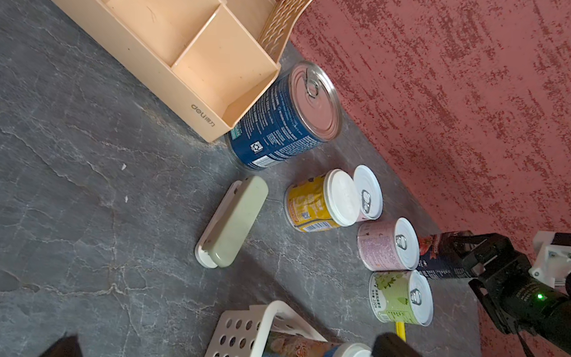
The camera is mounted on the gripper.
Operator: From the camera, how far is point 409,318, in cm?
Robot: 49.1 cm
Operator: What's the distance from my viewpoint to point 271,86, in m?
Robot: 0.327 m
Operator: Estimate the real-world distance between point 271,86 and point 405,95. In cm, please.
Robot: 37.1 cm
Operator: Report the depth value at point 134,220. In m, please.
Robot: 0.261 m
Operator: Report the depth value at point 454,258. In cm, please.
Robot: 52.9 cm
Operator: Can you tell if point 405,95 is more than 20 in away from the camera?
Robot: yes
